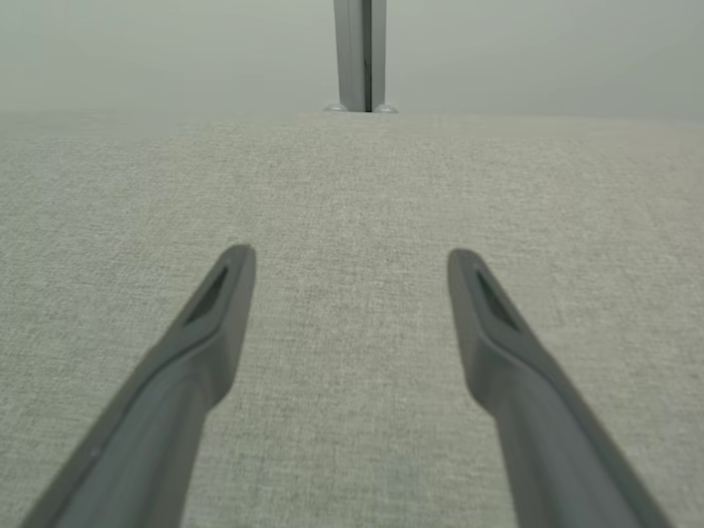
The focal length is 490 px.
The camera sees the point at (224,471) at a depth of sixteen centimetres.
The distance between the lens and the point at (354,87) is sixty-five centimetres.
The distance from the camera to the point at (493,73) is sixty-one centimetres.
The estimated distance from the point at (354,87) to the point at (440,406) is fifty-six centimetres.
